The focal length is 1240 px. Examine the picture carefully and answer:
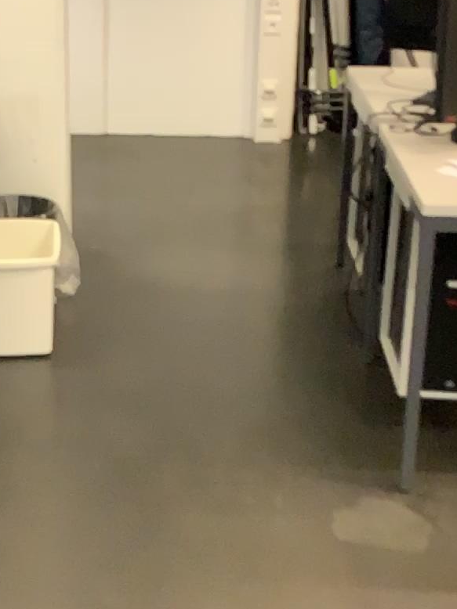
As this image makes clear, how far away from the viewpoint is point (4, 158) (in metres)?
4.23

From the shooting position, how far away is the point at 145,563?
2724 millimetres

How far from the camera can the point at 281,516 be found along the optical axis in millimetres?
2930

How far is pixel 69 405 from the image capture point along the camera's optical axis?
3.43 meters

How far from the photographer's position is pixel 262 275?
4.40 metres

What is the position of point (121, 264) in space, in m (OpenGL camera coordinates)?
(-0.39, 0.15, -4.51)

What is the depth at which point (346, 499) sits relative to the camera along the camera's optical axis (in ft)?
9.88

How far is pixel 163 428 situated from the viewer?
10.9ft

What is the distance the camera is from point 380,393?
354 centimetres

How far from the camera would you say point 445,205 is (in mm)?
2835
